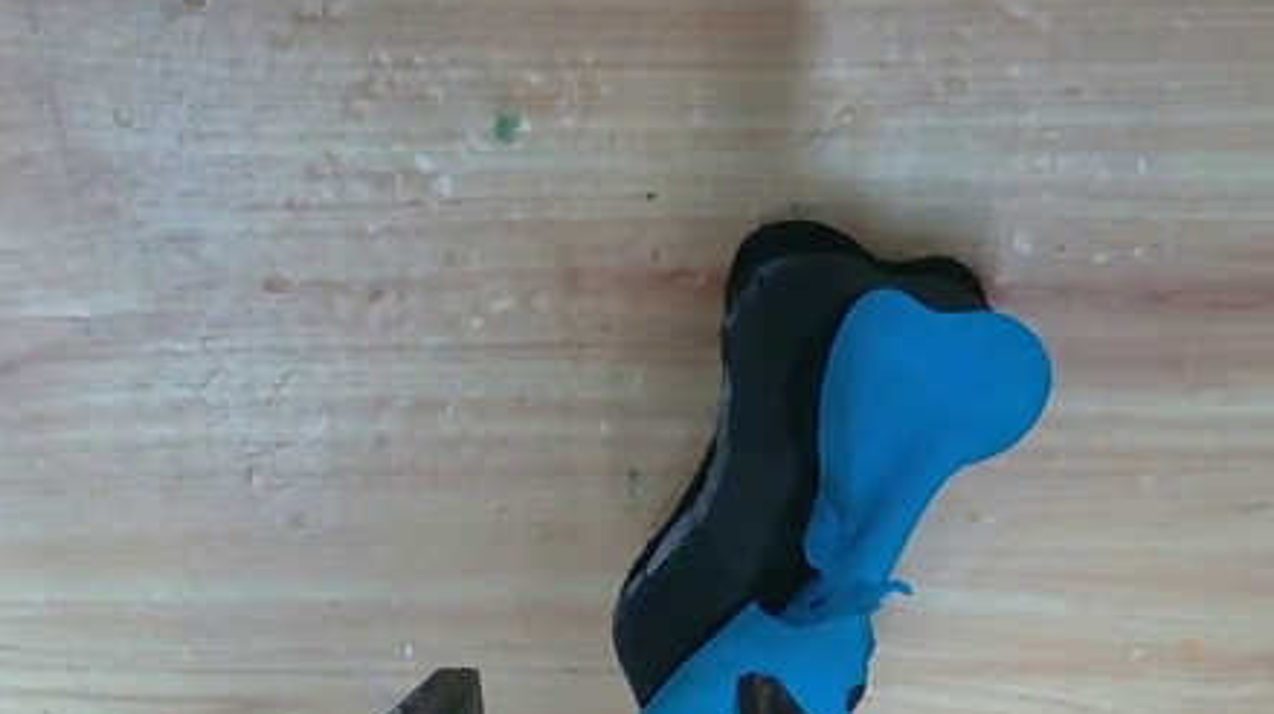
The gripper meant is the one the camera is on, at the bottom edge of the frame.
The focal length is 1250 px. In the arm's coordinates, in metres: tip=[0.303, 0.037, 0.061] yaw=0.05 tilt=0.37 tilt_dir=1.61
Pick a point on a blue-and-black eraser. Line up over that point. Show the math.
Blue-and-black eraser: pixel (834, 489)
Where the gripper would land: (617, 555)
Error right in the image ≈ 0.029 m
Error up in the image ≈ 0.018 m
Image right, in the arm's axes = (cos(yaw), sin(yaw)) = (cos(0.05), sin(0.05)) = (0.999, 0.050)
Image up, in the arm's axes = (-sin(yaw), cos(yaw)) = (-0.050, 0.999)
Move = error right × image right + error up × image up = 0.029 × (0.999, 0.050) + 0.018 × (-0.050, 0.999) = (0.028, 0.019) m
Goal = tip + move = (0.303, 0.037) + (0.028, 0.019) = (0.331, 0.056) m
Length of the move = √(0.028² + 0.019²) = 0.034 m
Lined up to begin with (within 0.02 m)? 0.034 ≥ 0.02, so no
